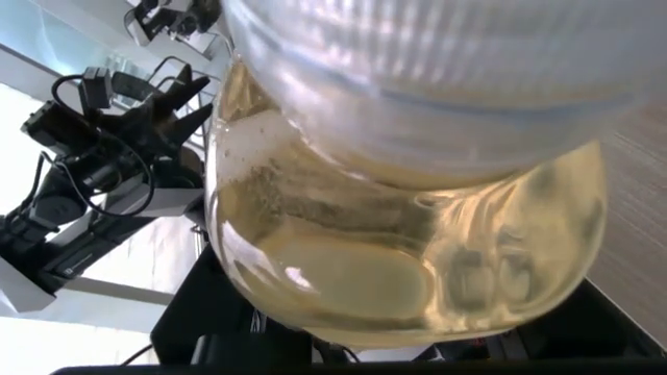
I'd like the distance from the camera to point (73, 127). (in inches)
13.8 inches.

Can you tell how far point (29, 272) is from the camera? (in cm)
42.2 centimeters.

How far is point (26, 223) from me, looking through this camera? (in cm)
39.4 centimeters.

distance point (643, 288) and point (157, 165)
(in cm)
50.8 centimeters.

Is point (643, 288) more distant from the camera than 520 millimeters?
No.

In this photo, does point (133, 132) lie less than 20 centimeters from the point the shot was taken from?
No.

